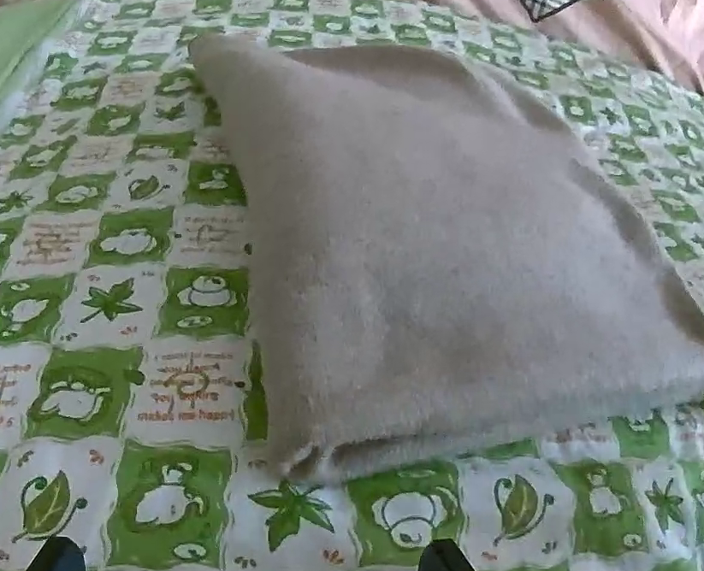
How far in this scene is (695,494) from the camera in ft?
0.64

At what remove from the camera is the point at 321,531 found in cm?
15.1

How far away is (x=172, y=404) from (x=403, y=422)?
8.3cm

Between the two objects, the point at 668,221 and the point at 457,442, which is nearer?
the point at 457,442

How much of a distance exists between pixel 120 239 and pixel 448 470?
0.19 m

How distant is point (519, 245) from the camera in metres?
0.21

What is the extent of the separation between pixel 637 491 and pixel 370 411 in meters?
0.13

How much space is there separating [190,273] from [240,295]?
1.07 inches

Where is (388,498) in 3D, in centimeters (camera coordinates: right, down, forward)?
(1.4, 6.9, 16.4)

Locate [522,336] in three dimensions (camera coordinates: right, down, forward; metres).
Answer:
(0.062, 0.016, 0.186)

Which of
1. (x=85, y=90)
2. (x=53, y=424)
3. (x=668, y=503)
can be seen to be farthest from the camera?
(x=85, y=90)

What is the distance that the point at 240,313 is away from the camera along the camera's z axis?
0.719 feet

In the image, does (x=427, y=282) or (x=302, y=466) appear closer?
(x=302, y=466)

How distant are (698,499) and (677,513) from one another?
0.066 feet

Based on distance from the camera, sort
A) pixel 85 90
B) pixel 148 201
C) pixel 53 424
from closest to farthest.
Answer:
pixel 53 424 → pixel 148 201 → pixel 85 90

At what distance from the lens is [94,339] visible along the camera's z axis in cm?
19.7

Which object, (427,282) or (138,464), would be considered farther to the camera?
(427,282)

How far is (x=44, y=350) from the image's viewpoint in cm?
18.6

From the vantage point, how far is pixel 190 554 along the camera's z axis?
0.451 ft

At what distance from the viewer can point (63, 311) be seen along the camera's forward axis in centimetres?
20.4

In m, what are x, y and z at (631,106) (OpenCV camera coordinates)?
(0.309, -0.209, 0.499)

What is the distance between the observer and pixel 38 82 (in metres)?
0.37

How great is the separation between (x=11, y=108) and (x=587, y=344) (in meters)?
0.42
